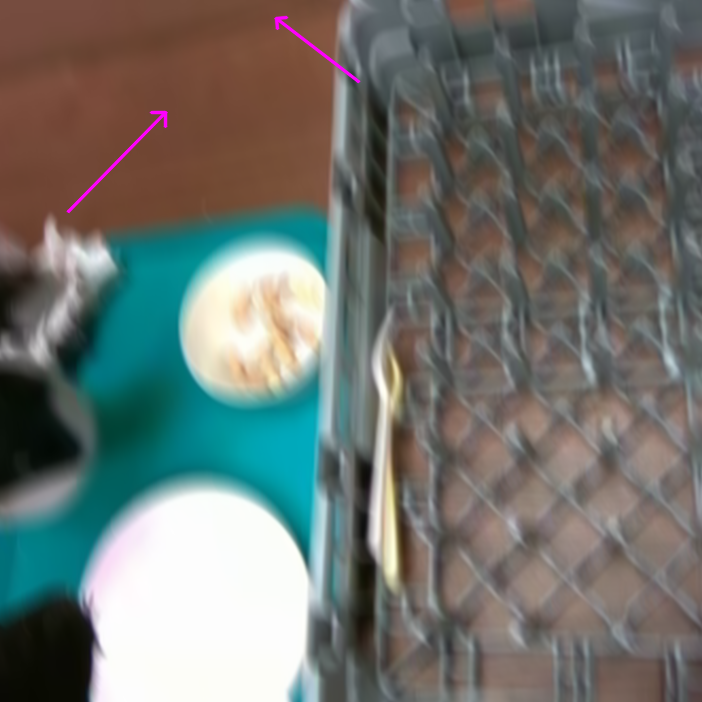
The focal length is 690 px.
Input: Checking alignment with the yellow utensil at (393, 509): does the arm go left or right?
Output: Left.
